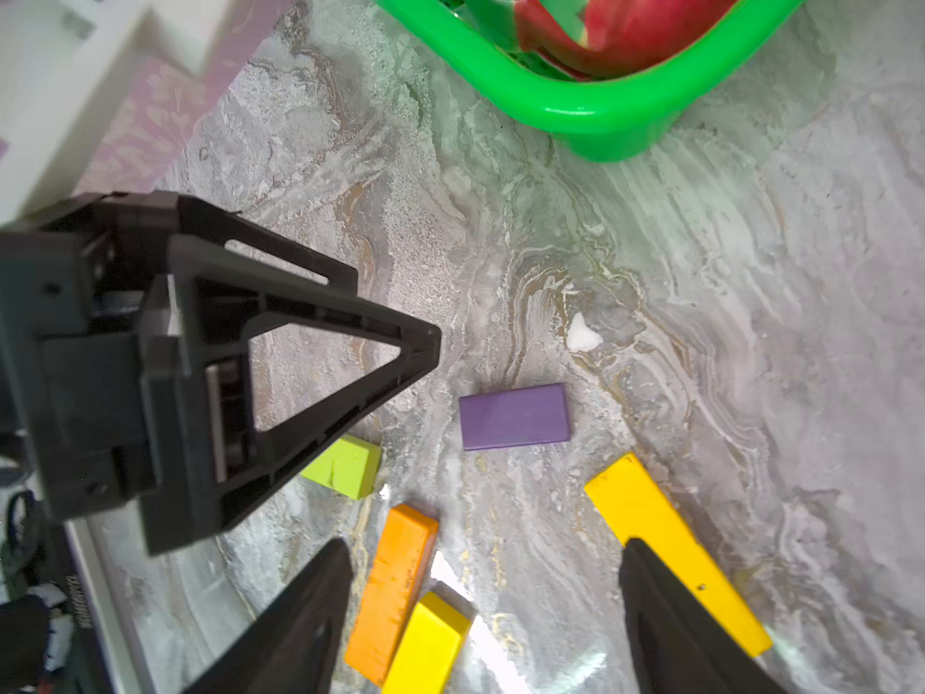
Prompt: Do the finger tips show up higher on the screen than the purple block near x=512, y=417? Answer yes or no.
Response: No.

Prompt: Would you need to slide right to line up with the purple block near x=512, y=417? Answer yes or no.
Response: Yes.

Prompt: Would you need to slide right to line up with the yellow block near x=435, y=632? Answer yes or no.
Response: No.

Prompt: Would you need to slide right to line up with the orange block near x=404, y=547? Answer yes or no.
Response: No.

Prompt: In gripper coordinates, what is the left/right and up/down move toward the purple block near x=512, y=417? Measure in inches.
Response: Right by 1 in, down by 2 in.

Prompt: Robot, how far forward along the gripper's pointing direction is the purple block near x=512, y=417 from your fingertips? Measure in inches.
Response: 4 in.

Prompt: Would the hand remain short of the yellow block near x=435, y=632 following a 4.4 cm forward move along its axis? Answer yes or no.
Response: Yes.

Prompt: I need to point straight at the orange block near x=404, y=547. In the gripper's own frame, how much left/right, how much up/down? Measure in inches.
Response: Left by 2 in, down by 4 in.

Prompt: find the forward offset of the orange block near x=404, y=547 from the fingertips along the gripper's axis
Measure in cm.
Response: 9 cm.

